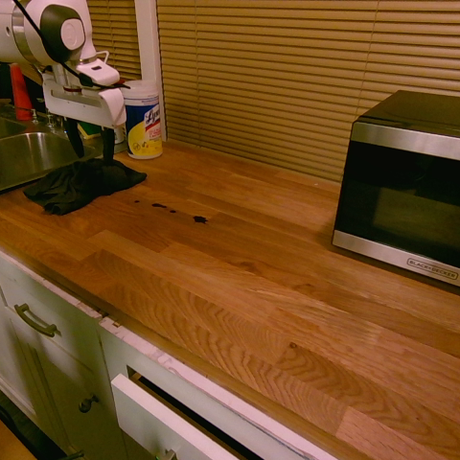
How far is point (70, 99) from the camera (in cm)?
77.6
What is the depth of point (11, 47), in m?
0.607
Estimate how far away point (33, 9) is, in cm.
58.4
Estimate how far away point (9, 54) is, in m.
0.618
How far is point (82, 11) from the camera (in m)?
0.675
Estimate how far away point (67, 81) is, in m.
0.719
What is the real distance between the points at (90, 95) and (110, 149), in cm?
12.3
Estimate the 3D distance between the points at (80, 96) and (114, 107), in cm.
8.3
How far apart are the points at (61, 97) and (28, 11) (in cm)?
21.4
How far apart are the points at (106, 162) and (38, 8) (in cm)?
31.4
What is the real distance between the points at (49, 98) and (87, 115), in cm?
10.9
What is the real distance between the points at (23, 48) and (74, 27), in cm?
8.9
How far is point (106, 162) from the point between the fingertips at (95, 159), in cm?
5.0
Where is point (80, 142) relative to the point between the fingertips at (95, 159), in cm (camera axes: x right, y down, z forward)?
-3.3, -3.9, 0.0
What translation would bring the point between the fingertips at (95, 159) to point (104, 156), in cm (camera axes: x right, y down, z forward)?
3.3, 0.1, -3.9
